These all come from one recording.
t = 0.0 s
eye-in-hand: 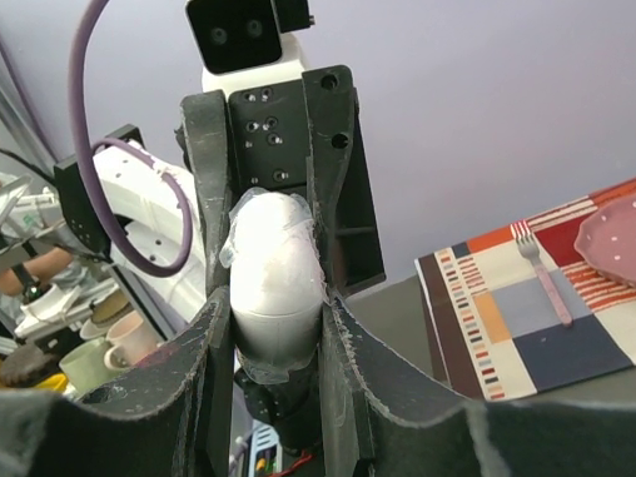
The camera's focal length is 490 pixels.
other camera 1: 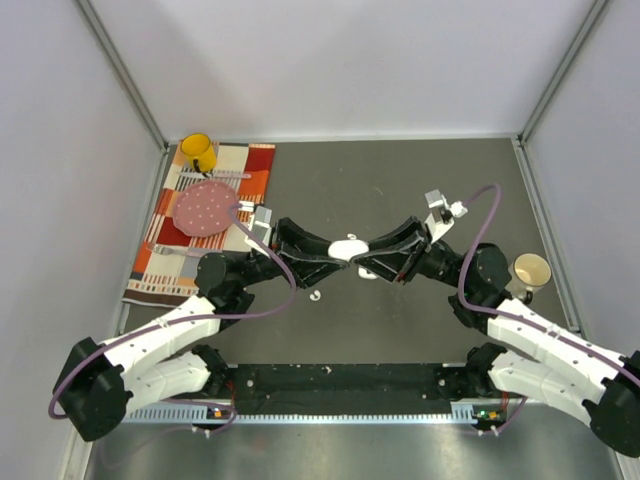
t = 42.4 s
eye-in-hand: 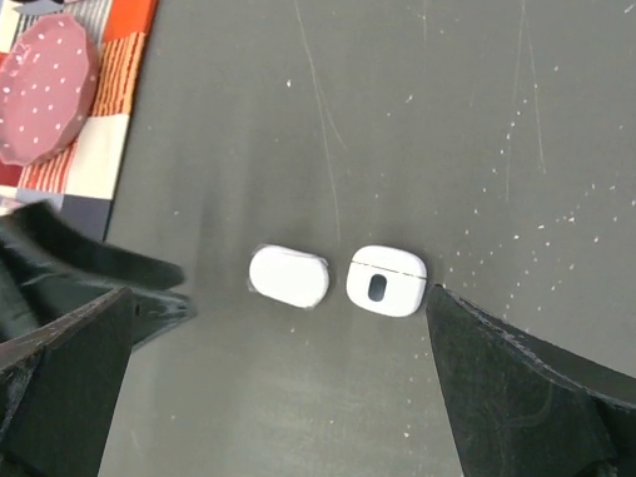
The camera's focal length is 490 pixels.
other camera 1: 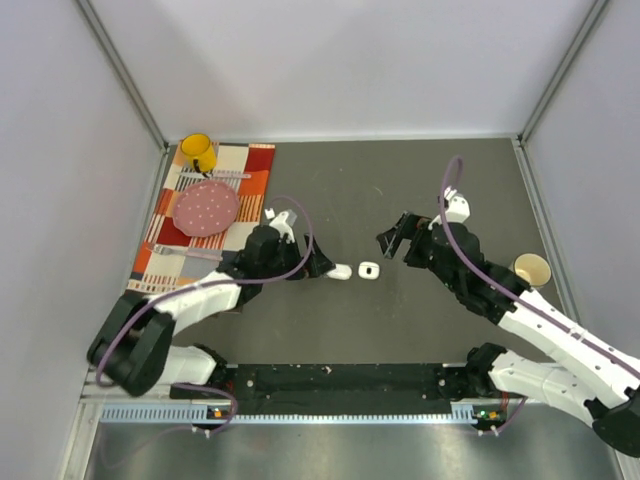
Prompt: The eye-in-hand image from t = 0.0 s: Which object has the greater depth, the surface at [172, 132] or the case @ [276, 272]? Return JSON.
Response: {"value": "surface at [172, 132]"}

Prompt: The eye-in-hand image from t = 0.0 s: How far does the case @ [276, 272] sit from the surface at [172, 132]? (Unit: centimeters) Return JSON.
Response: {"value_cm": 67.0}

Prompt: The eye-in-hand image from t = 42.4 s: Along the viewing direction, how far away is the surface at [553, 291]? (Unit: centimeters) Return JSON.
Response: {"value_cm": 30.6}

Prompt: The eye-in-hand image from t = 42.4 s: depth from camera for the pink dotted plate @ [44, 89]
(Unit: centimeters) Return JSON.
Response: {"value_cm": 58.8}

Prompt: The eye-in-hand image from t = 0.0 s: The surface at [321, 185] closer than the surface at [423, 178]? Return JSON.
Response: {"value": true}

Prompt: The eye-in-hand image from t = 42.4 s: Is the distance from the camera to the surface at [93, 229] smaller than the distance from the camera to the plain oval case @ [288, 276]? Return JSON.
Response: {"value": false}

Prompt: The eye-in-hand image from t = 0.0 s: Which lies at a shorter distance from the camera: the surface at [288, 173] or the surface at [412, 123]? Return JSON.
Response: {"value": "surface at [288, 173]"}

